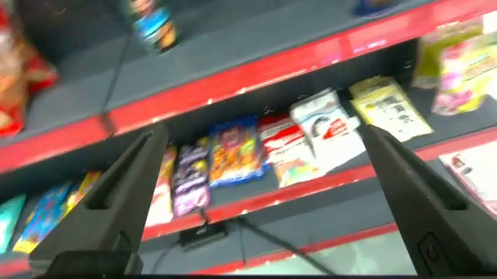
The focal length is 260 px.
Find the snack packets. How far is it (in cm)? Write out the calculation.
Position in the image: (232, 151)
Edge pixels: (211, 155), (263, 147)
Size in pixels = √((263 − 211)² + (155 − 147)²) = 53 px
Physical size ≈ 16.2 cm
Distance = focal length × physical size / size in pixels = 260 × 16.2 / 53 = 79.5 cm
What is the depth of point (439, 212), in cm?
7.9
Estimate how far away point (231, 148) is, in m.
0.783
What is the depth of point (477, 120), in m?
0.665
